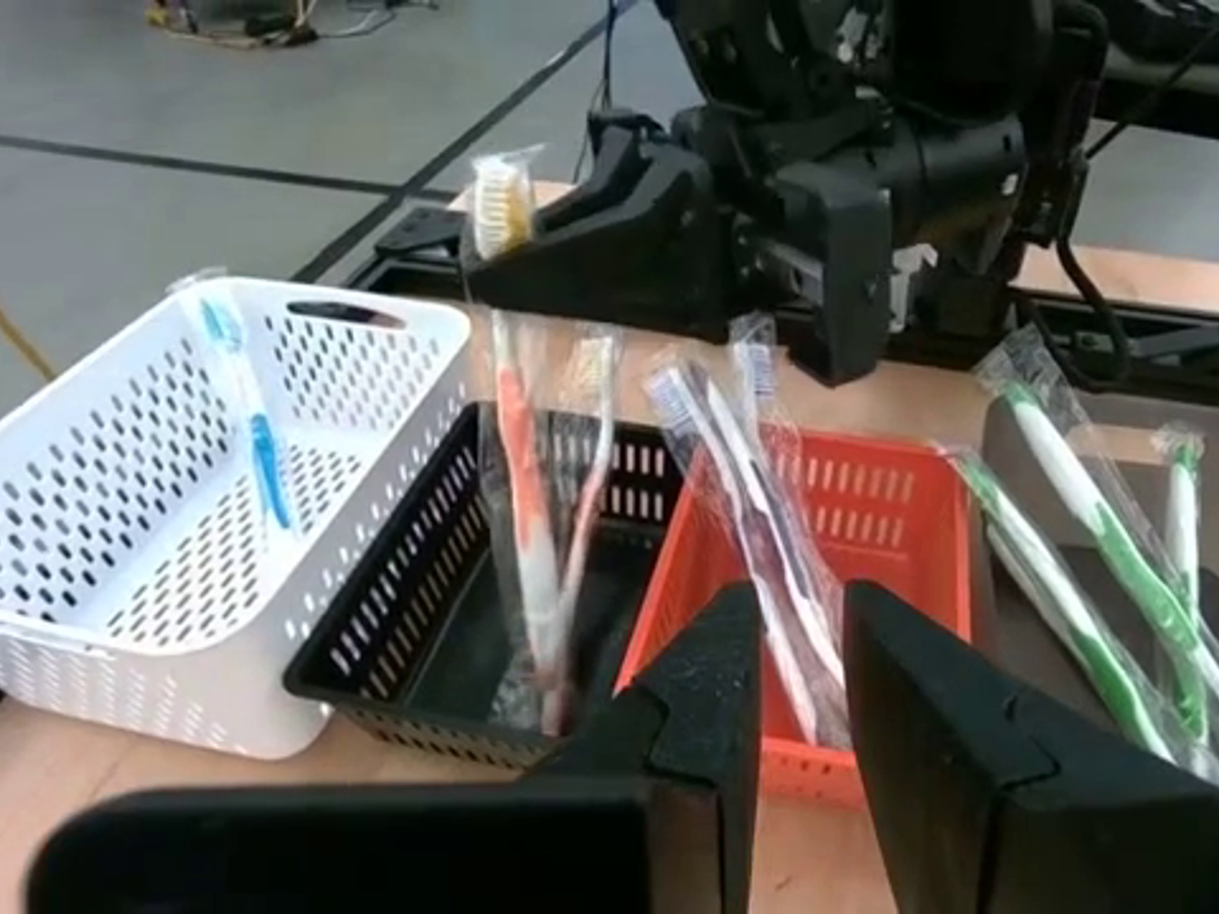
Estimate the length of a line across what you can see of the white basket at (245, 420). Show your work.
True span ≈ 19.5 cm
Edge pixels: (69, 714), (256, 281)
Span in pixels = √((256 − 69)² + (714 − 281)²) = 472 px
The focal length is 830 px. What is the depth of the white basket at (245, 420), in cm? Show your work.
Depth = focal length × true span / span in pixels = 830 × 19.5 / 472 = 34.3 cm
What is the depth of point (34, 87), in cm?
319.5
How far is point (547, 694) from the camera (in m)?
0.303
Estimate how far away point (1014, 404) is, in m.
0.328
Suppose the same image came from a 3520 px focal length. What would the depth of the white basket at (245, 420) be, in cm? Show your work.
Depth = focal length × true span / span in pixels = 3520 × 19.5 / 472 = 145.4 cm
